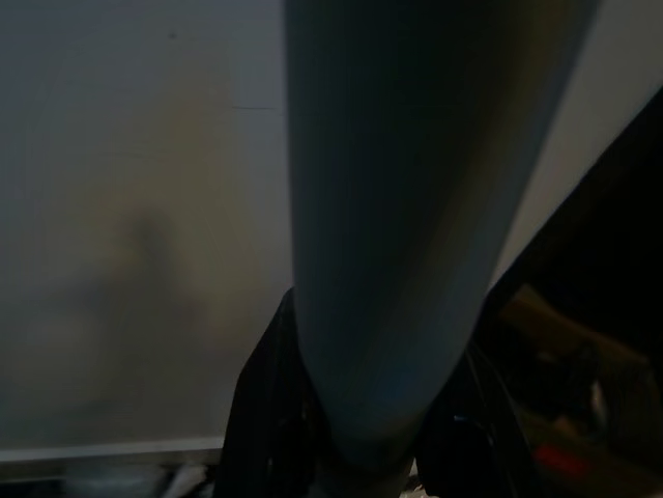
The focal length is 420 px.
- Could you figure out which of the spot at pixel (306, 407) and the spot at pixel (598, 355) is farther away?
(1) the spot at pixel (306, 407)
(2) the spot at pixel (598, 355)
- (2)
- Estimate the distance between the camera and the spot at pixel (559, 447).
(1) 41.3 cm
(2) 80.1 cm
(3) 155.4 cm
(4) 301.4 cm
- (2)
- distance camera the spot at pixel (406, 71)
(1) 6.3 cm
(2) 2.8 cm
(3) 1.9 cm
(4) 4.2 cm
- (4)
